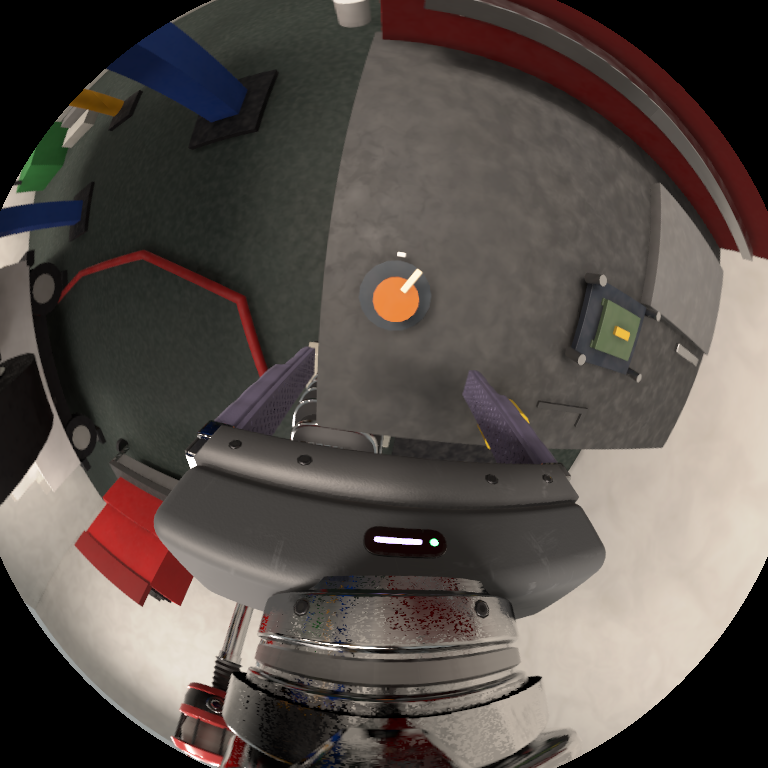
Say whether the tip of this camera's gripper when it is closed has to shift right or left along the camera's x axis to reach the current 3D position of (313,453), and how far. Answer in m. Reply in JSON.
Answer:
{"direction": "left", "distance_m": 0.028}

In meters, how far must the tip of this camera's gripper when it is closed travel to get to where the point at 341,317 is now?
0.274

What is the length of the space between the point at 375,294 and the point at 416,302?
59mm

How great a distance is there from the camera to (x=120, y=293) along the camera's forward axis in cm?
119.3

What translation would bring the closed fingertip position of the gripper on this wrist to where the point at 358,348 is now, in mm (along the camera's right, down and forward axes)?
(-54, -56, 262)

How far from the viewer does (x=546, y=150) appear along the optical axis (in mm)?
273

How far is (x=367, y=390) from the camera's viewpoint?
0.507m

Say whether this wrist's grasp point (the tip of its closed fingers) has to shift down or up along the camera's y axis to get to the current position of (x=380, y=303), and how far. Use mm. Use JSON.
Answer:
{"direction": "up", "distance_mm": 105}

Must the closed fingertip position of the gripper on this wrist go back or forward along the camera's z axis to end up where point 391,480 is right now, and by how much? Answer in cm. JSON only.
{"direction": "back", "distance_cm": 14.0}

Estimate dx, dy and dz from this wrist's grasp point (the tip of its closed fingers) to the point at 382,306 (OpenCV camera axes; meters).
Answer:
(-0.008, -0.101, 0.144)

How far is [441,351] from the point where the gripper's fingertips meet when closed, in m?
0.284

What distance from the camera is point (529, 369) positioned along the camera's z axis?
0.478 m

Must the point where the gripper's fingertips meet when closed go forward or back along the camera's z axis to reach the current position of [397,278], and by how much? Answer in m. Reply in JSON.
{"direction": "forward", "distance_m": 0.126}

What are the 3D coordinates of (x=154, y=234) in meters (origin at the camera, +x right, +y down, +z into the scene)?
(-1.624, -1.058, 1.038)

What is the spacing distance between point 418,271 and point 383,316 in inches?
3.24

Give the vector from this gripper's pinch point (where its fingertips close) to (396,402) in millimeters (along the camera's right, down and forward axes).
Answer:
(19, 48, 309)

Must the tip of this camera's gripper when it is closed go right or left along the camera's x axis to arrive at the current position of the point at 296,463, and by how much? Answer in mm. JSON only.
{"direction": "left", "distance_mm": 32}

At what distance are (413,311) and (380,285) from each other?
2.37 inches

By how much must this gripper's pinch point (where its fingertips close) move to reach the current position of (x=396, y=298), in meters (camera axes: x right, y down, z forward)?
(0.012, -0.111, 0.138)

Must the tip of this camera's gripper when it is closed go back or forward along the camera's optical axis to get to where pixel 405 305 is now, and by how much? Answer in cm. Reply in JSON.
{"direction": "forward", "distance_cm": 14.2}
